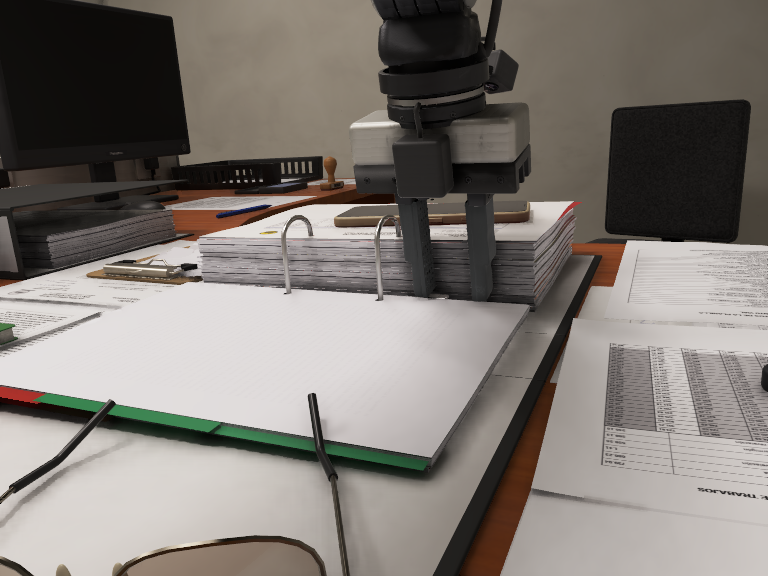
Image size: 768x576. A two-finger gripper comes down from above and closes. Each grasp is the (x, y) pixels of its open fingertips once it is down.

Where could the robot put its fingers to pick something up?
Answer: [[285, 428], [345, 419]]

